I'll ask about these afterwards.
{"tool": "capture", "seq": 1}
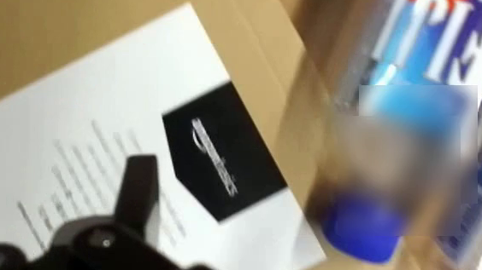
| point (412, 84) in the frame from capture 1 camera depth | 24 cm |
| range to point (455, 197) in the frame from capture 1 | 27 cm |
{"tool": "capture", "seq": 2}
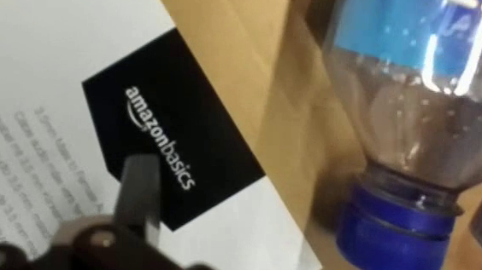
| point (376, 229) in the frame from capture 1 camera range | 26 cm |
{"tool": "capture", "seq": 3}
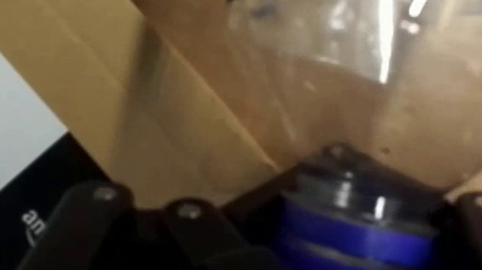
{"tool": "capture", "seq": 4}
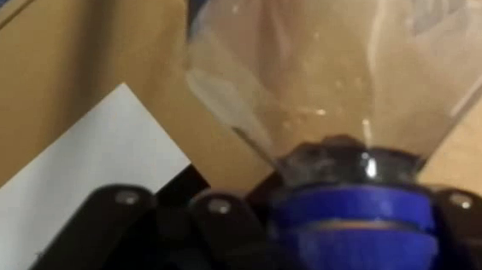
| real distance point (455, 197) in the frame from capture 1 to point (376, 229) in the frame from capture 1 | 4 cm |
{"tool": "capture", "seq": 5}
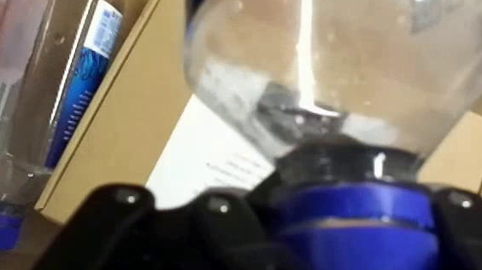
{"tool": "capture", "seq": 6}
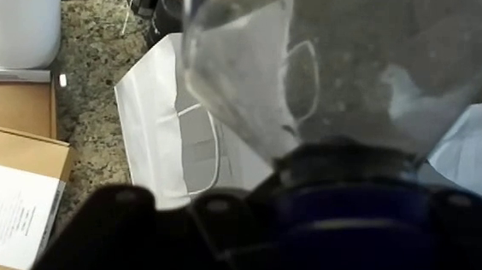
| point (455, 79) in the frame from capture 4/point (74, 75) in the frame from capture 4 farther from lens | point (74, 75) in the frame from capture 4 |
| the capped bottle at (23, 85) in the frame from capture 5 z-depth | 37 cm |
